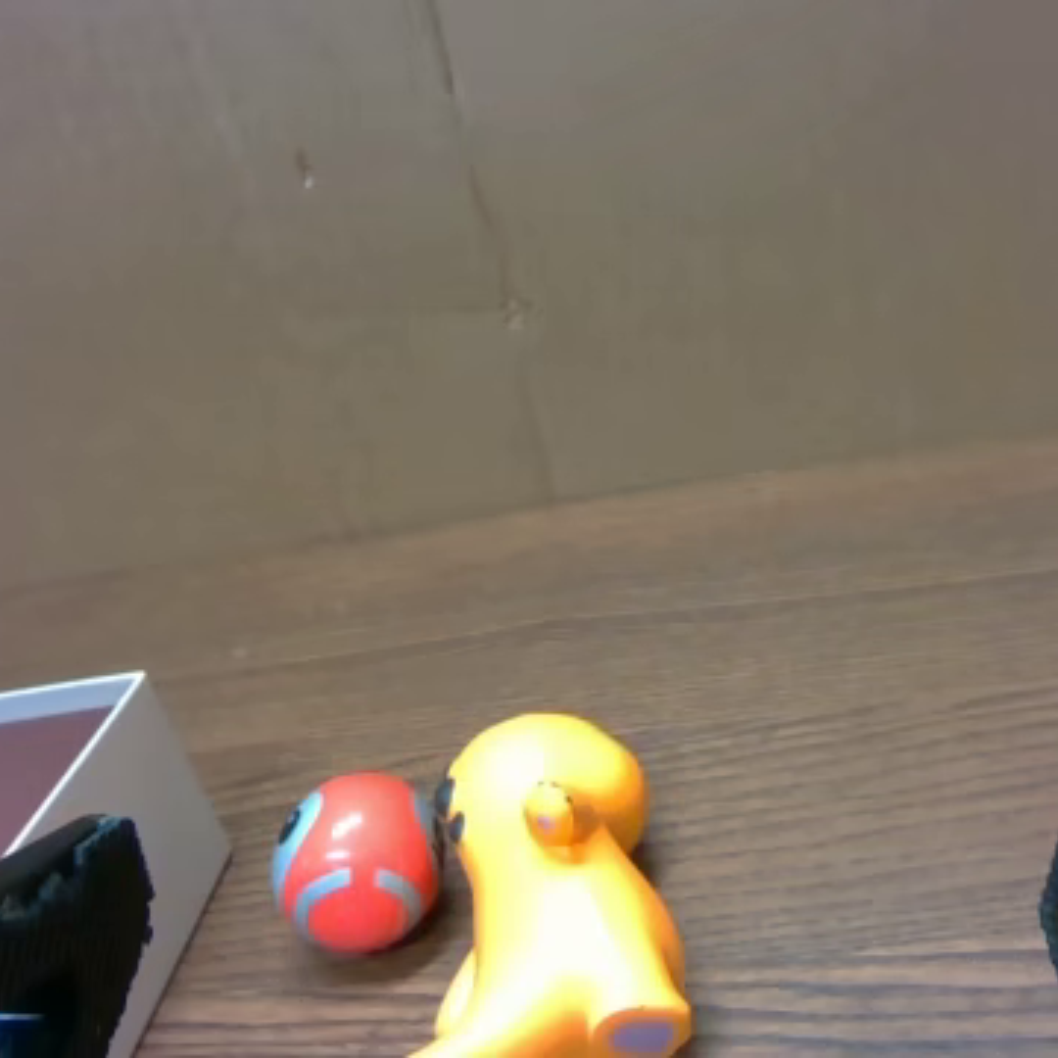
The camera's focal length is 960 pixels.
110 millimetres of clearance, enough for the red ball? (Y/N)
Y

Say the depth of the blue eye near (307, 812). Measure in millimetres. Roughly is fine. Tell me briefly.
320 millimetres, roughly.

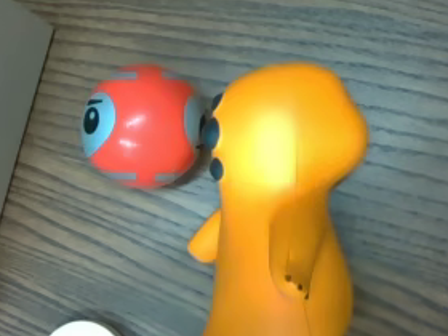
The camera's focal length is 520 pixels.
Say the depth of the red ball. Measure in millimetres. Roughly is fine. Tell me briefly.
226 millimetres, roughly.

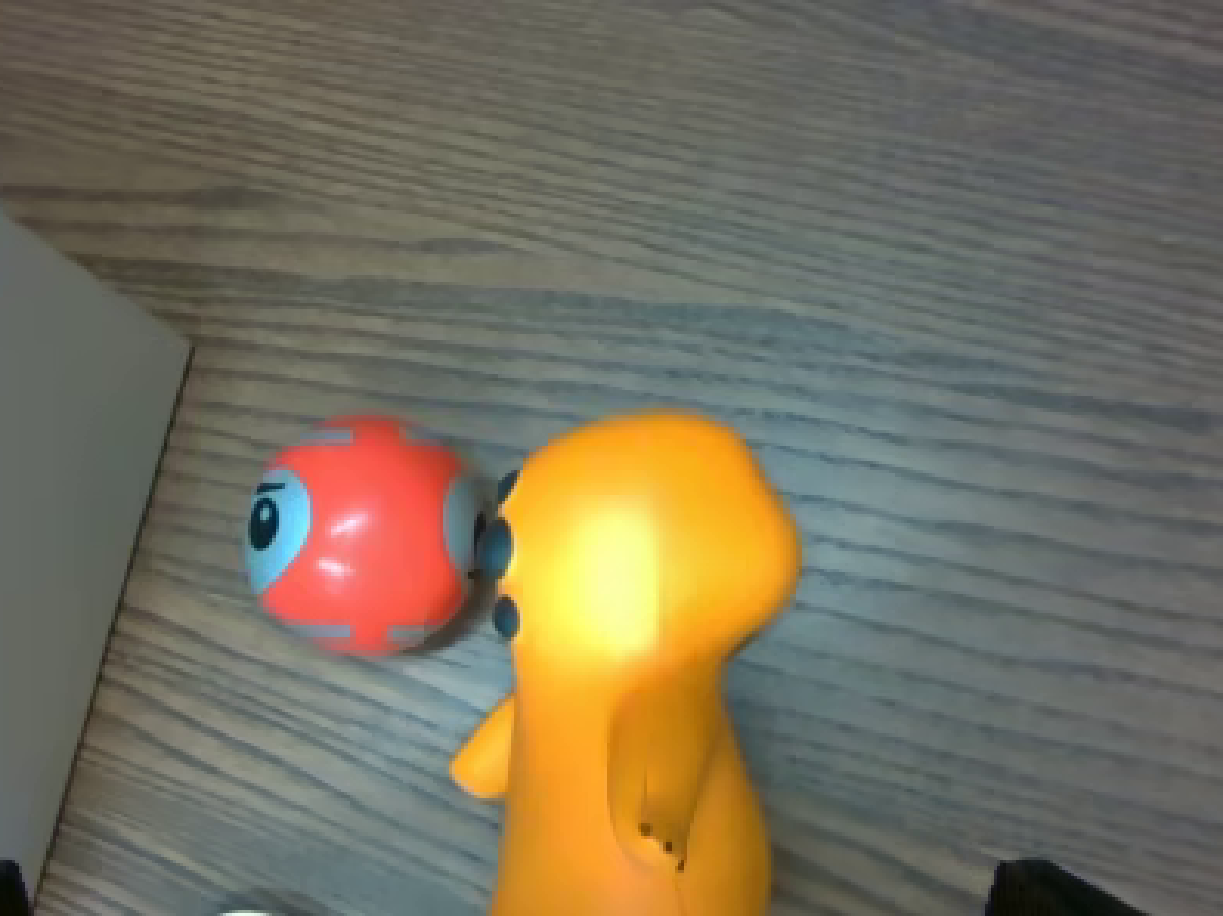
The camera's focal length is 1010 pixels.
Say the depth of the red ball. Measure in millimetres. Roughly is fine. Tell me briefly.
225 millimetres, roughly.

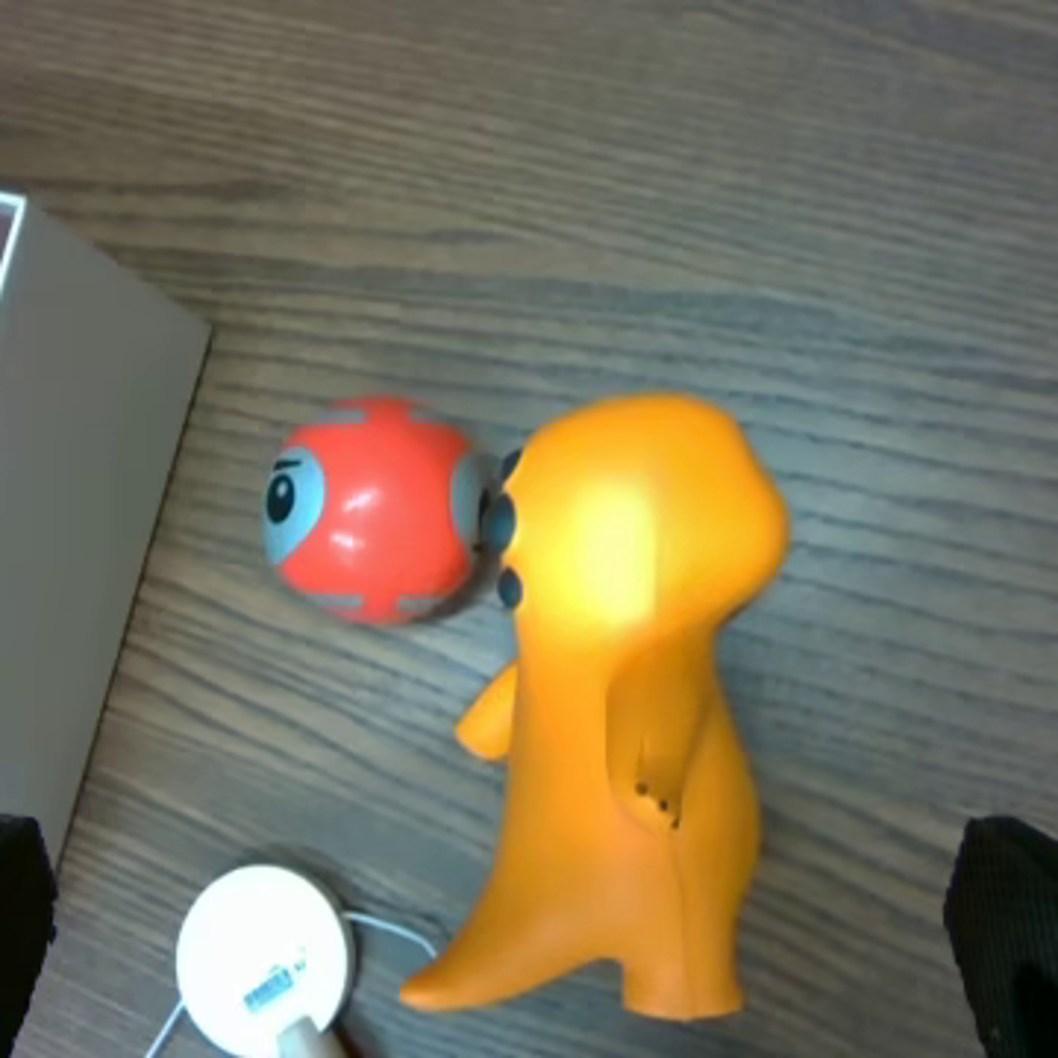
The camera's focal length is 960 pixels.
Say the depth of the painted eye near (295, 489). Measure in millimetres. Roughly is fine. Tell me briefly.
229 millimetres, roughly.

